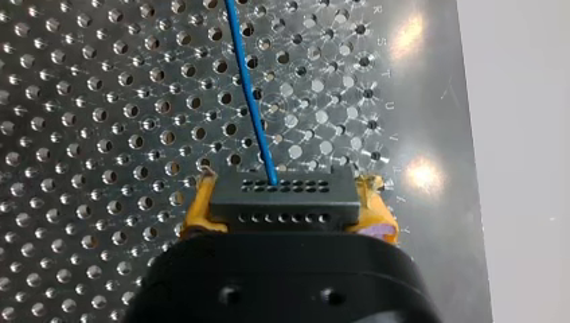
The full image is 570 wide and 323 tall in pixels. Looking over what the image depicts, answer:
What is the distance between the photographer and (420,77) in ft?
0.886

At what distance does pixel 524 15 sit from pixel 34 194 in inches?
13.73

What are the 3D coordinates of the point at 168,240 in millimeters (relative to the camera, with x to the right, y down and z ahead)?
(-80, 45, 274)

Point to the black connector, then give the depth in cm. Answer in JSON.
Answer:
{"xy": [282, 209], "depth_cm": 11.2}

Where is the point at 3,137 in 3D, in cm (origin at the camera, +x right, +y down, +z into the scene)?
(-18.4, -2.3, 26.3)

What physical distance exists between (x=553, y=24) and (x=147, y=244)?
1.029 ft

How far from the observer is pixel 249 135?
0.271 meters

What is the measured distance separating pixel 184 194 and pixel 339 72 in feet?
0.430

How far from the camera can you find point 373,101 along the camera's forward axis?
0.269 meters

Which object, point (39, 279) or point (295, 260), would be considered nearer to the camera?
point (295, 260)

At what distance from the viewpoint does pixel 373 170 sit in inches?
10.76

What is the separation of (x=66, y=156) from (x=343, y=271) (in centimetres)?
24.4

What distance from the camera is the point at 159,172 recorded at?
269mm

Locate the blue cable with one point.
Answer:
[249,101]

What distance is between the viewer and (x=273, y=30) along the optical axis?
0.873 ft

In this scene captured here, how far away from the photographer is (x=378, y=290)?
0.245 ft

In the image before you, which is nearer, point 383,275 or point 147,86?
point 383,275

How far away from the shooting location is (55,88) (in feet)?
0.862
